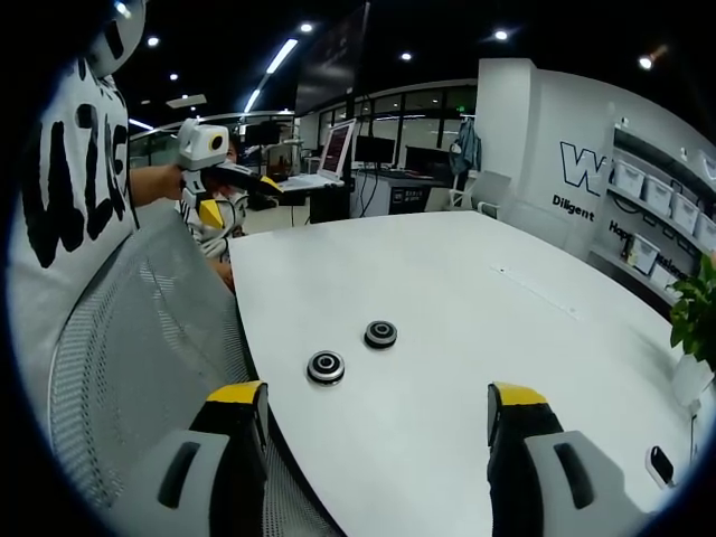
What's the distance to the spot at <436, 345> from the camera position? ~32 centimeters
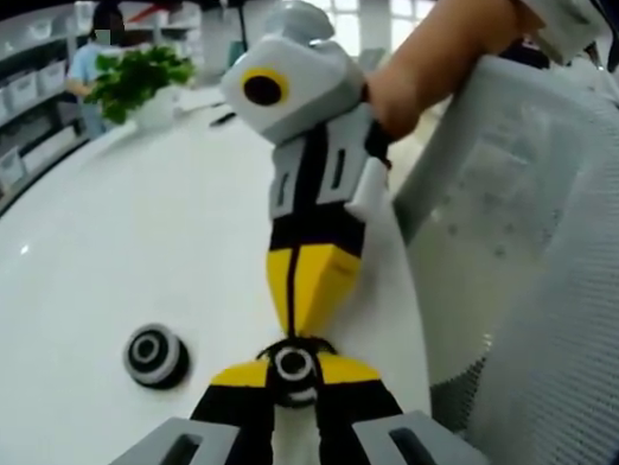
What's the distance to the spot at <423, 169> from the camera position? ~24 centimeters
